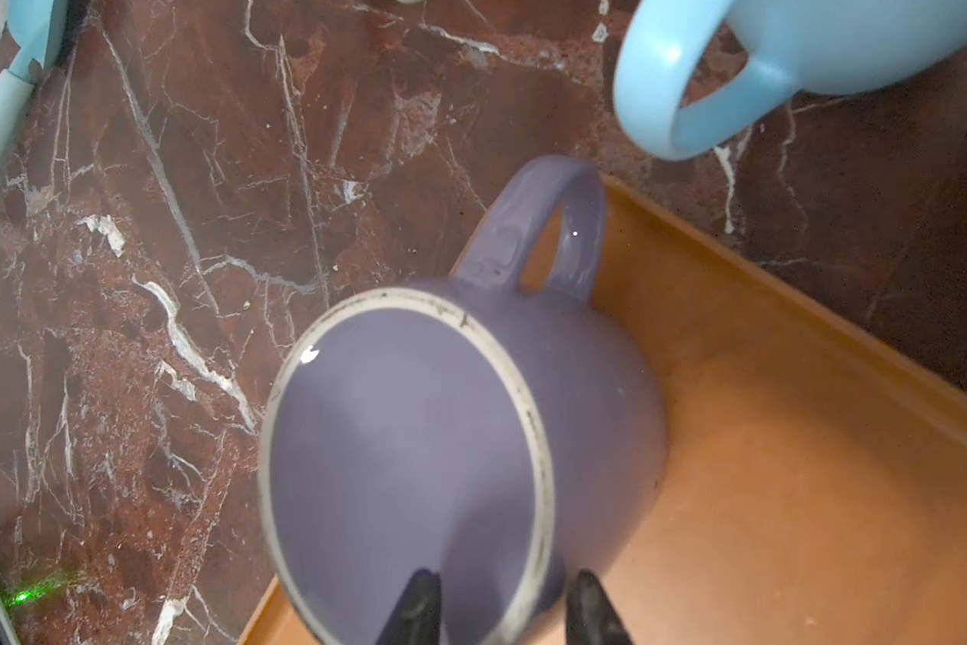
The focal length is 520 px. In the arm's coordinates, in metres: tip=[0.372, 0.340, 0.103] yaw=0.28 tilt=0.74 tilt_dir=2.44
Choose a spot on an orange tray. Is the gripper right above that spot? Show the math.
Orange tray: pixel (881, 580)
Where the gripper would land: (490, 593)
Gap right in the picture ≈ 0.073 m
Gap up in the picture ≈ -0.015 m, after correcting for the viewing angle (in raw pixels, the point is above the landing spot)
Picture right, in the arm's axes = (cos(yaw), sin(yaw)) = (cos(0.28), sin(0.28)) = (0.961, 0.276)
Picture up, in the arm's axes = (-sin(yaw), cos(yaw)) = (-0.276, 0.961)
Move = gap right × picture right + gap up × picture up = 0.073 × (0.961, 0.276) + (-0.015) × (-0.276, 0.961) = (0.074, 0.006) m
New position = tip + move = (0.372, 0.340) + (0.074, 0.006) = (0.446, 0.346) m
Distance to move = √(0.074² + 0.006²) = 0.074 m
Lined up (within 0.02 m)? 0.074 ≥ 0.02, so no
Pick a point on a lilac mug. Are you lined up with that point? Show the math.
Lilac mug: pixel (507, 477)
Where the gripper would land: (490, 593)
Gap right in the picture ≈ 0.004 m
Gap up in the picture ≈ 0.020 m
Picture right, in the arm's axes = (cos(yaw), sin(yaw)) = (cos(0.28), sin(0.28)) = (0.961, 0.276)
Picture up, in the arm's axes = (-sin(yaw), cos(yaw)) = (-0.276, 0.961)
Move = gap right × picture right + gap up × picture up = 0.004 × (0.961, 0.276) + 0.020 × (-0.276, 0.961) = (-0.002, 0.020) m
New position = tip + move = (0.372, 0.340) + (-0.002, 0.020) = (0.370, 0.360) m
Distance to move = √((-0.002)² + 0.020²) = 0.02010 m
Lined up (within 0.02 m)? 0.02010 ≥ 0.02, so no
